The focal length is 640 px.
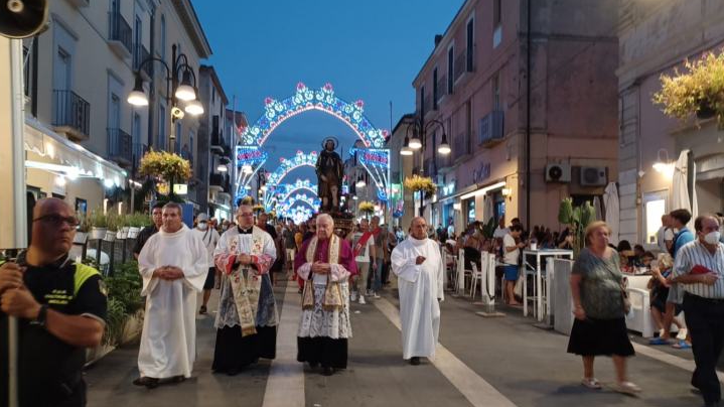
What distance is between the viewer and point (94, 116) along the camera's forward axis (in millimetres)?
20706

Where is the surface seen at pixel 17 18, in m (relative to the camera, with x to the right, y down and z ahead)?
(-1.65, -0.89, 3.09)

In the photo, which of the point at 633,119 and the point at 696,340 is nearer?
the point at 696,340

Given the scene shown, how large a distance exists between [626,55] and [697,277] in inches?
461

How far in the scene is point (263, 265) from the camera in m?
7.20

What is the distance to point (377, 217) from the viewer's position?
15696 millimetres

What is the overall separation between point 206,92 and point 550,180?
30825mm

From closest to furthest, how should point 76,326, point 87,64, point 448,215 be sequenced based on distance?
point 76,326 < point 87,64 < point 448,215

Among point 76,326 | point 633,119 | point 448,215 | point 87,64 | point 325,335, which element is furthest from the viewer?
point 448,215

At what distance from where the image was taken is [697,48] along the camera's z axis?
1296cm

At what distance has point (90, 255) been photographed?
879cm

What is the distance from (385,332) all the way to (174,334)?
4.19 meters

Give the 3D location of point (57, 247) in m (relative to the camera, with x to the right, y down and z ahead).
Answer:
(-1.25, 0.18, 2.62)

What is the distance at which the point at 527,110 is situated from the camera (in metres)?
22.6

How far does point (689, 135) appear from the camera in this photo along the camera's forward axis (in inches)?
522

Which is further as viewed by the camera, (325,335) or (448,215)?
(448,215)

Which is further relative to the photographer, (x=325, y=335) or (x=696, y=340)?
(x=325, y=335)

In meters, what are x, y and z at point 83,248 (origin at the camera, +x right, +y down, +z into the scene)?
(-3.67, 0.59, 8.39)

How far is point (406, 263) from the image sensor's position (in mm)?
8058

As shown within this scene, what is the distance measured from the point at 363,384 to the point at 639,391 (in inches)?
109

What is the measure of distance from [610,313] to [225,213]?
55.3m

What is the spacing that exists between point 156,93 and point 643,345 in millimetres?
26237

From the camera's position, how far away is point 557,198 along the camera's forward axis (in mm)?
22517
